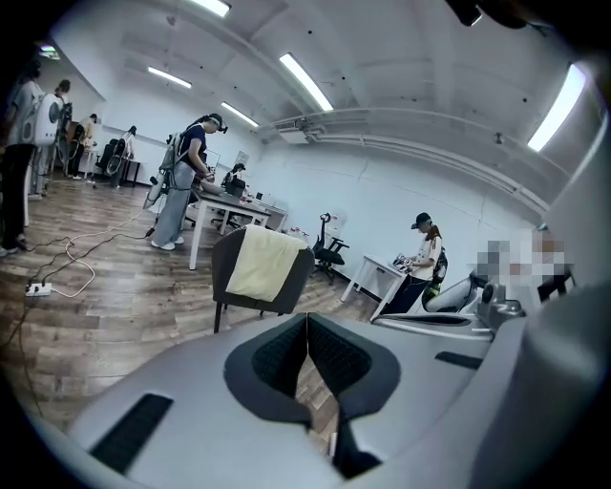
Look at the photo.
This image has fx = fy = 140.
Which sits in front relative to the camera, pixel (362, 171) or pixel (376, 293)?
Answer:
Looks like pixel (376, 293).
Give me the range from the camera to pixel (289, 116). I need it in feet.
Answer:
I'd say 10.9 ft.
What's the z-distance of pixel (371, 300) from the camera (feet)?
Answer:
It's 7.5 ft away.
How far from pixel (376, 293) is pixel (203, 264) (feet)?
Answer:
Approximately 8.8 ft.
